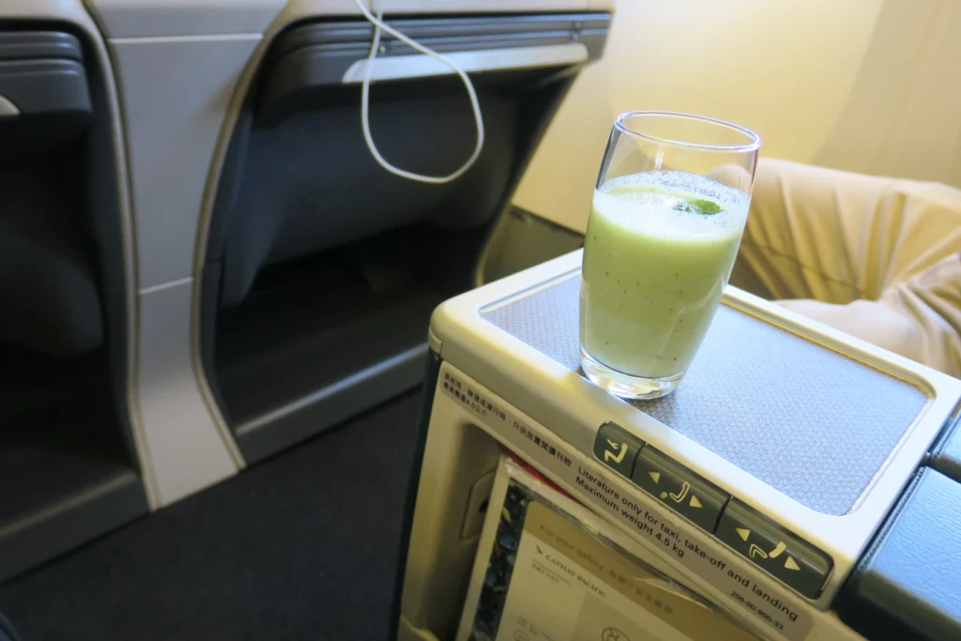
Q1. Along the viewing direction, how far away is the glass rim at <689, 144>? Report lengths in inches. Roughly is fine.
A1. 15 in

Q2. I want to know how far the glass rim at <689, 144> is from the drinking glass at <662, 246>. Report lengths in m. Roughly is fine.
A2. 0.05 m

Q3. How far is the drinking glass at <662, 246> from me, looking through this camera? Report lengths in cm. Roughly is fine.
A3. 37 cm

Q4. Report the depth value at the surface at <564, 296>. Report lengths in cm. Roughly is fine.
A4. 49 cm

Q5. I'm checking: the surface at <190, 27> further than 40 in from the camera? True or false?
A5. False

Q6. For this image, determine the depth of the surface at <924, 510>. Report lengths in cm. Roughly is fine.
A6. 36 cm

